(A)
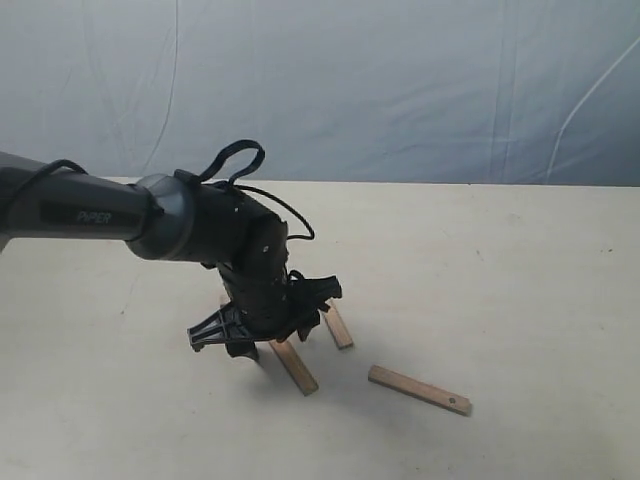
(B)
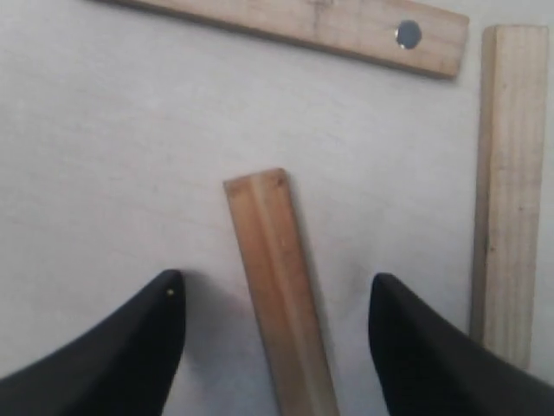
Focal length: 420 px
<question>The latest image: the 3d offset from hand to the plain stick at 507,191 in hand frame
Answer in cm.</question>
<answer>7.2 cm to the right, 2.3 cm up, 2.8 cm forward</answer>
